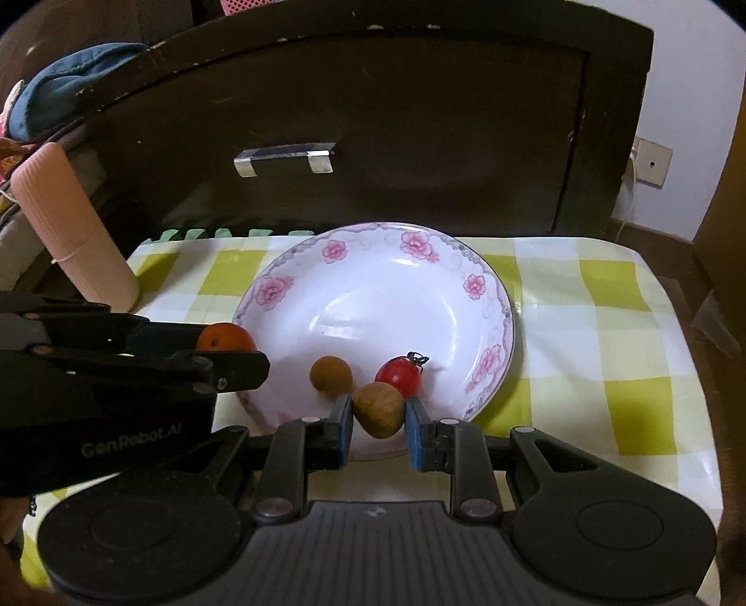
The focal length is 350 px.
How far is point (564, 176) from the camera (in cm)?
22.4
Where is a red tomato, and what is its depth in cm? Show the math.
Location: (402, 371)
Edge pixels: (387, 361), (421, 380)
Span in pixels = sqrt((421 - 387)**2 + (380 - 361)**2) = 39 px
Real span ~ 2.2 cm
Depth = focal length * real span / span in pixels = 350 * 2.2 / 39 = 19.7 cm
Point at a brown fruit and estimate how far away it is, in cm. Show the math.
Location: (376, 402)
Edge pixels: (378, 382), (378, 438)
Span in pixels = 438 - 382 = 56 px
Real span ~ 2.4 cm
Depth = focal length * real span / span in pixels = 350 * 2.4 / 56 = 15.0 cm
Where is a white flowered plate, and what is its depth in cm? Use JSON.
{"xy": [369, 293], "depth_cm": 25.9}
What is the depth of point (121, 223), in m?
0.360
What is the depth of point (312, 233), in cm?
32.1
